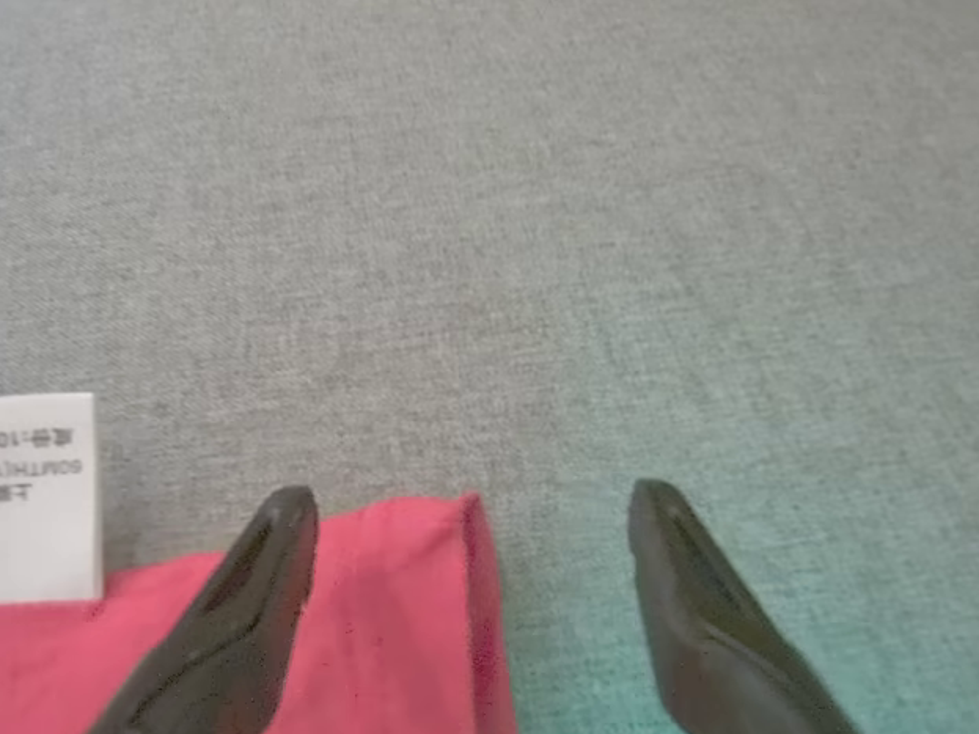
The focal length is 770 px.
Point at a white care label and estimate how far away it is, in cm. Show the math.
Location: (8, 503)
Edge pixels: (2, 398), (12, 600)
Apparent span = sqrt((12 - 2)^2 + (600 - 398)^2) = 202 px
Real span: about 3.1 cm
Distance from the camera = focal length * real span / apparent span = 770 * 3.1 / 202 = 11.8 cm
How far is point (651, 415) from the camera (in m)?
0.137
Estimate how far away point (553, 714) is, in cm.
11.4
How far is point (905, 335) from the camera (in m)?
0.144
